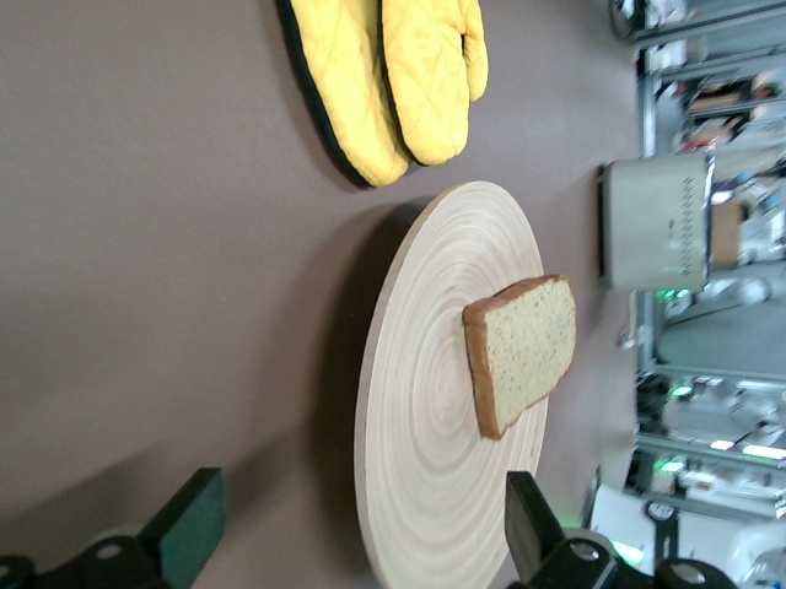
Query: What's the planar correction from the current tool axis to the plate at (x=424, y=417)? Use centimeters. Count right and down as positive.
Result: 2.8, 3.0
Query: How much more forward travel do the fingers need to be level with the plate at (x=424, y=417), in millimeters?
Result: 153
